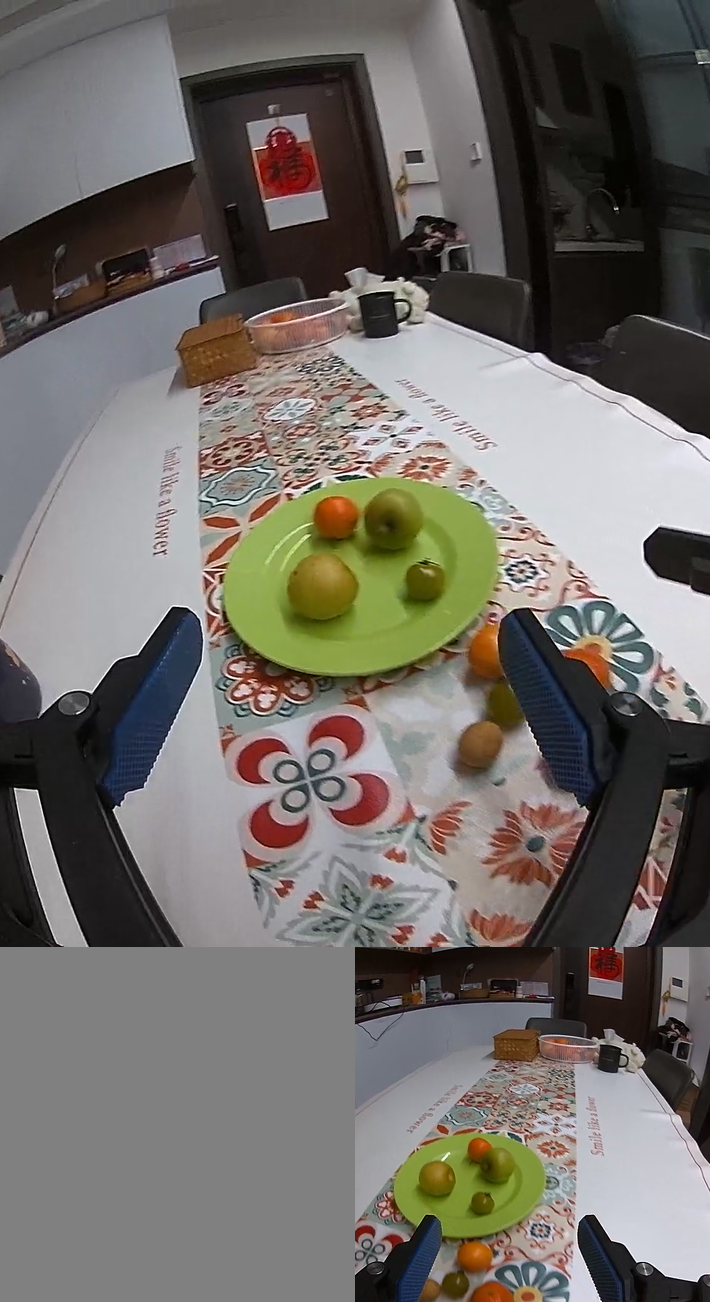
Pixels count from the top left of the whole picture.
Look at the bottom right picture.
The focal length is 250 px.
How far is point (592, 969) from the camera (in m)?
1.794
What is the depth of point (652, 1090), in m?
0.731
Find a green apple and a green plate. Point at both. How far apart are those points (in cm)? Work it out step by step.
Green apple: at (497, 1164), depth ≈ 34.1 cm
Green plate: at (526, 1192), depth ≈ 33.4 cm
Gap across the image ≈ 5.5 cm
Depth gap = 34.1 - 33.4 = 0.7 cm
Total distance = √(gap across the image² + depth gap²) = √(5.5² + 0.7²) = 5.5 cm
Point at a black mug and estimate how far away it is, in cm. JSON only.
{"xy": [611, 1058], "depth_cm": 82.9}
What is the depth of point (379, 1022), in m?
1.160
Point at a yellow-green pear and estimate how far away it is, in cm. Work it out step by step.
Position in the image: (436, 1178)
Edge pixels: (437, 1160), (437, 1197)
Span in the image = 1197 - 1160 = 37 px
Actual span ≈ 4.9 cm
Distance from the camera = focal length × actual span / span in the image = 250 × 4.9 / 37 = 33.1 cm
